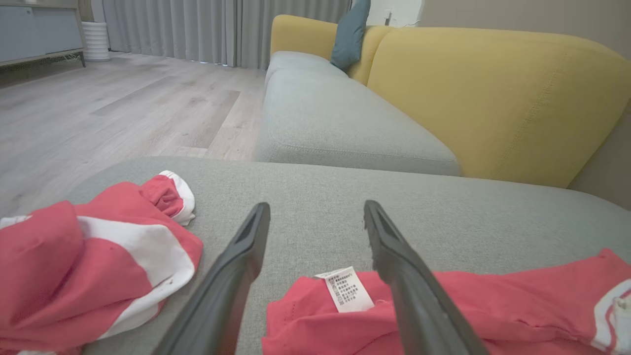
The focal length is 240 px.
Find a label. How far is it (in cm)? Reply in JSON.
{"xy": [348, 290], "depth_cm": 17.9}
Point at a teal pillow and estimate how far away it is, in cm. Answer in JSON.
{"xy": [350, 34], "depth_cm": 164.1}
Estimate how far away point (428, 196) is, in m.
0.37
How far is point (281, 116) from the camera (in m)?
0.68
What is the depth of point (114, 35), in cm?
291.5
